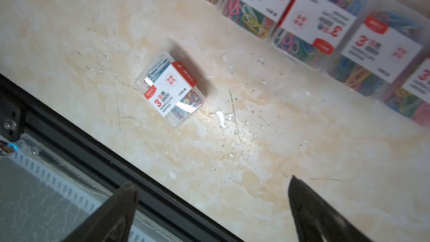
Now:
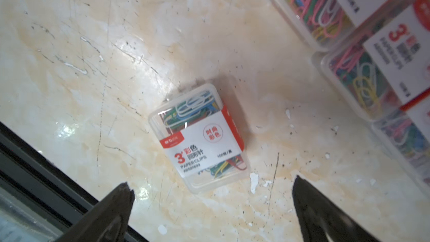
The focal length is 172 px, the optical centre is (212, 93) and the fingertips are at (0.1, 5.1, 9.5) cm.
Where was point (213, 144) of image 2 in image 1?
[173, 87]
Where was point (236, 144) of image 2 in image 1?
[187, 83]
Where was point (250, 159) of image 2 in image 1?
[213, 101]
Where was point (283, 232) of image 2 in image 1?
[258, 156]
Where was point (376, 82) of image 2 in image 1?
[255, 15]
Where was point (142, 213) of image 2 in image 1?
[156, 164]
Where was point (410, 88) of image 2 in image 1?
[274, 9]
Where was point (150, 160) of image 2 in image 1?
[150, 120]
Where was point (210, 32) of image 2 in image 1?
[160, 22]
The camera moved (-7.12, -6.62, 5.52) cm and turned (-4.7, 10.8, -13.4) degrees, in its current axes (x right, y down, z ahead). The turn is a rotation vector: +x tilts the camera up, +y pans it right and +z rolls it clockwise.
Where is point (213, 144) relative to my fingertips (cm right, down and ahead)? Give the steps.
Match in image 1: (173, 87)
Lens distortion: small
Corrected for the turn = (173, 87) rotated by (4.7, -10.8, 13.4) degrees = (141, 59)
Parallax in y = 59 - 144 = -85 px
Pixels from centre = 59 - 93 = -34 px
Depth = (focal length * move down - pixels from centre * move ahead) / parallax = (172 * (-6.62) - (-34) * 5.52) / (-85) = (-1138.64 - (-187.68)) / (-85) = -950.96 / (-85) = 11.2 cm
Right of the camera: about 0.1 cm
Down from the camera: about 3.0 cm
From the fingertips = (right, down, depth) - fingertips = (0.1, 3.0, 11.2) - (0.1, 5.1, 9.5) = (0.0, -2.1, 1.7) cm
Between the fingers? no
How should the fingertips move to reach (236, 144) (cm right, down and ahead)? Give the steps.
Match in image 1: (187, 83)
Lens distortion: small
Corrected for the turn = (187, 83) rotated by (4.7, -10.8, 13.4) degrees = (157, 58)
Parallax in y = 58 - 144 = -86 px
Pixels from centre = 58 - 93 = -35 px
Depth = (focal length * move down - pixels from centre * move ahead) / parallax = (172 * (-6.62) - (-35) * 5.52) / (-86) = (-1138.64 - (-193.2)) / (-86) = -945.44 / (-86) = 11.0 cm
Right of the camera: about 1.6 cm
Down from the camera: about 3.0 cm
From the fingertips = (right, down, depth) - fingertips = (1.6, 3.0, 11.0) - (0.1, 5.1, 9.5) = (1.5, -2.1, 1.5) cm
Between the fingers? no
